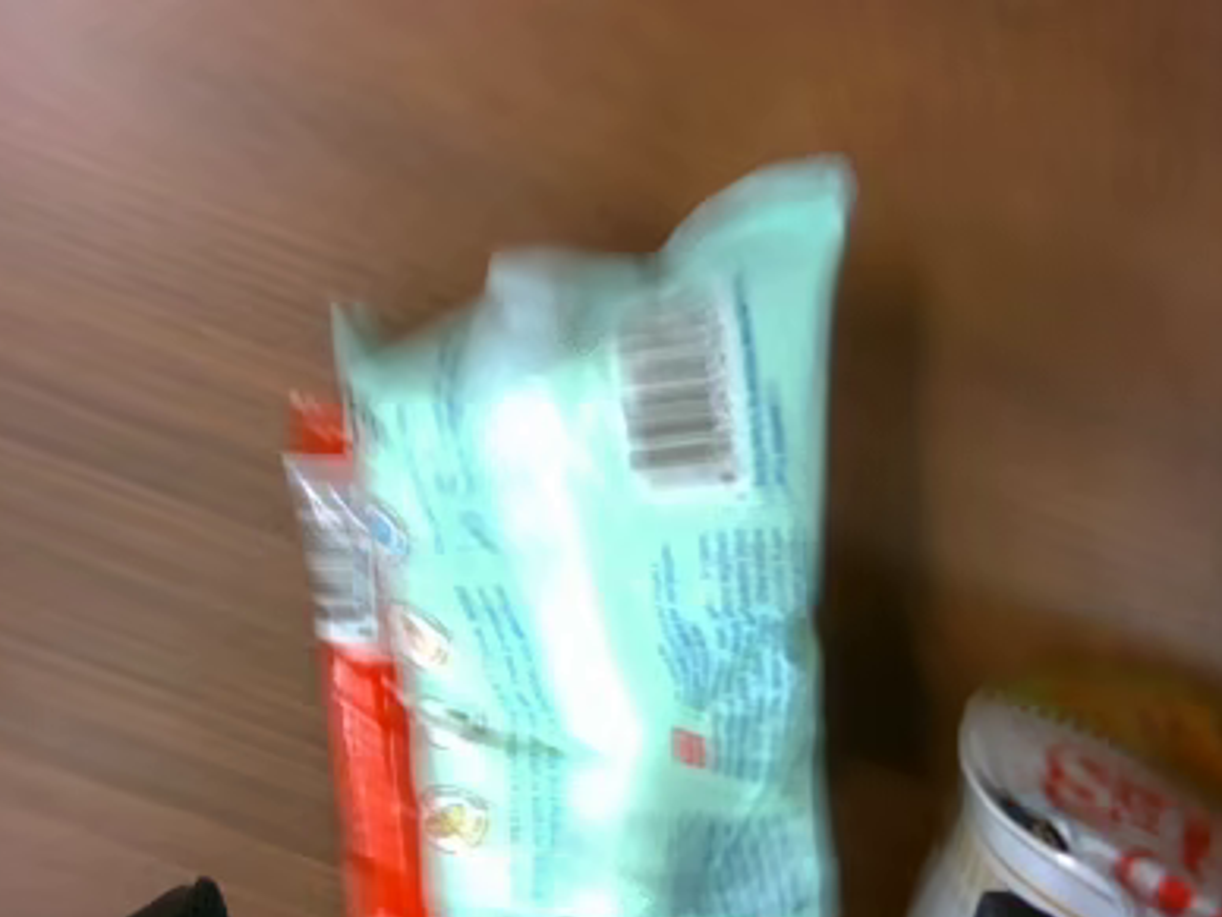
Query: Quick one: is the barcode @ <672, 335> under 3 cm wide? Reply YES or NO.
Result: YES.
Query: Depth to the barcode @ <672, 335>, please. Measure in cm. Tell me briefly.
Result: Looking through the camera, the barcode @ <672, 335> is about 13.2 cm away.
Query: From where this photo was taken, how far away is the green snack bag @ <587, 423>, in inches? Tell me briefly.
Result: The camera is separated from the green snack bag @ <587, 423> by 5.3 in.
